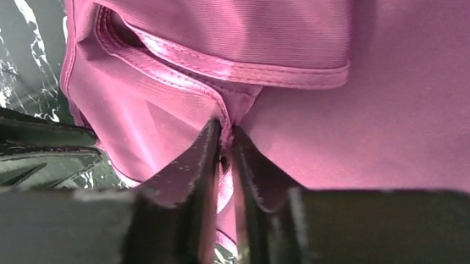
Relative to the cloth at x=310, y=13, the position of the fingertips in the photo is lower.
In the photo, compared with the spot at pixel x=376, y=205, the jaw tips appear higher.
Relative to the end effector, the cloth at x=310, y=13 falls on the right.
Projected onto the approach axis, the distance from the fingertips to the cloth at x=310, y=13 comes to 0.6 cm.
